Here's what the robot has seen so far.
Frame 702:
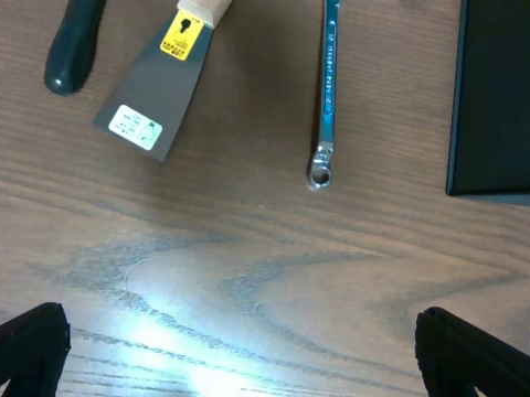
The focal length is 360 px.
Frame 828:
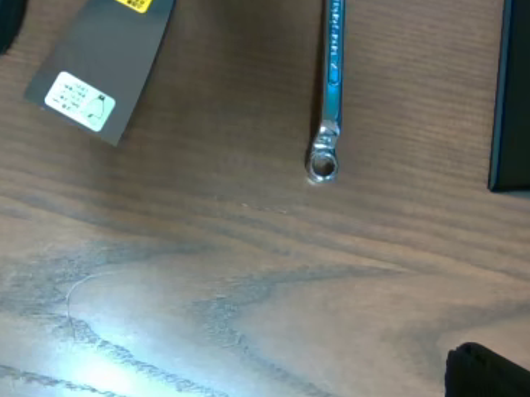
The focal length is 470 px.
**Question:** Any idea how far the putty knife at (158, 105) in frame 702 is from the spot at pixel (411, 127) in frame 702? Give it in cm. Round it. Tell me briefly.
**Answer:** Around 18 centimetres.

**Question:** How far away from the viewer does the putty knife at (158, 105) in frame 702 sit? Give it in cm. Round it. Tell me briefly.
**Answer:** Looks like 23 centimetres.

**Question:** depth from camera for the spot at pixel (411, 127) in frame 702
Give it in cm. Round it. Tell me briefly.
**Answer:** Roughly 26 centimetres.

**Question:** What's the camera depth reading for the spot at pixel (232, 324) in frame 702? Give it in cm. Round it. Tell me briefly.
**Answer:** 24 centimetres.

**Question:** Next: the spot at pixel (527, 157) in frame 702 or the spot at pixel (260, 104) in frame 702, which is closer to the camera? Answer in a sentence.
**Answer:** The spot at pixel (527, 157) in frame 702 is in front.

